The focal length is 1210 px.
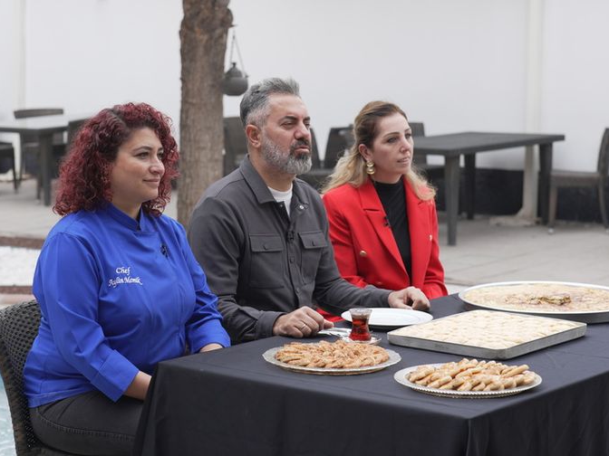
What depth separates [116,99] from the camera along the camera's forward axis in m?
14.6

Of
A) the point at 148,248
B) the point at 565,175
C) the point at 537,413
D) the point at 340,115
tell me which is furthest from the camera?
the point at 340,115

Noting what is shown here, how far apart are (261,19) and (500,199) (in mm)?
3424

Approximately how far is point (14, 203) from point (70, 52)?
9.05 feet

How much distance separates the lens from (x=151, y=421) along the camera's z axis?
3.13 metres

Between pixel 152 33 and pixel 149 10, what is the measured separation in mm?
262

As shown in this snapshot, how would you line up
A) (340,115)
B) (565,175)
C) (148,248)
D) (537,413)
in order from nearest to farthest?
1. (537,413)
2. (148,248)
3. (565,175)
4. (340,115)

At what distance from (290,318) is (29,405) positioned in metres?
0.78

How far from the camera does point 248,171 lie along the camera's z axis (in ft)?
13.4

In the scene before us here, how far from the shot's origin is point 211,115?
845cm

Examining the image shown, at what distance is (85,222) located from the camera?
338 cm

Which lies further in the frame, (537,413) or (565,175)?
(565,175)

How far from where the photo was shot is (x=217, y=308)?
386 cm

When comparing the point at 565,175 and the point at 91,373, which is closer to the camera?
the point at 91,373

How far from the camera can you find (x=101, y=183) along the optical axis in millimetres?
3414

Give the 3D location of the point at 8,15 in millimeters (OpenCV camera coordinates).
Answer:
(-3778, -2714, 15463)

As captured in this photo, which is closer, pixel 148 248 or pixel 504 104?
pixel 148 248

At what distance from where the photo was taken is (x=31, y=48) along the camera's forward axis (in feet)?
50.3

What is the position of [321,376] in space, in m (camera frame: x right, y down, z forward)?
(0.04, 0.36, 2.96)

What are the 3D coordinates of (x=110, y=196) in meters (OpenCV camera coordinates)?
(-0.55, -0.09, 3.42)

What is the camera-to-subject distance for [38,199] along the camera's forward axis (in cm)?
1316

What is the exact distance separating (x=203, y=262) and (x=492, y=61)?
8.18 metres

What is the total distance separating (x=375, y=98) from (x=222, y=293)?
8.77 meters
